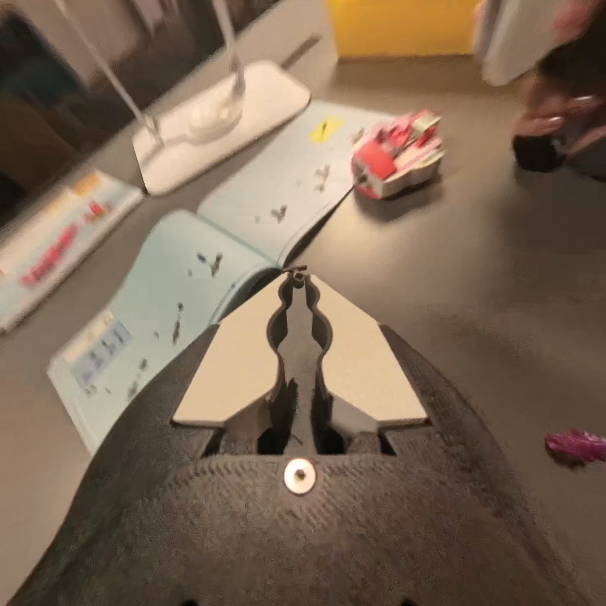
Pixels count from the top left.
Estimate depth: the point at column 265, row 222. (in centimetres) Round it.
23 cm
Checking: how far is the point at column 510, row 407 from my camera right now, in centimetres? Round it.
13 cm
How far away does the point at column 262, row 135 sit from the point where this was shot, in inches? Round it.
12 in
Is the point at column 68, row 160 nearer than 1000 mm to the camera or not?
no
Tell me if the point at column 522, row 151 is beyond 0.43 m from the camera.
no
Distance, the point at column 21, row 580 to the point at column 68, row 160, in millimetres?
2766 mm
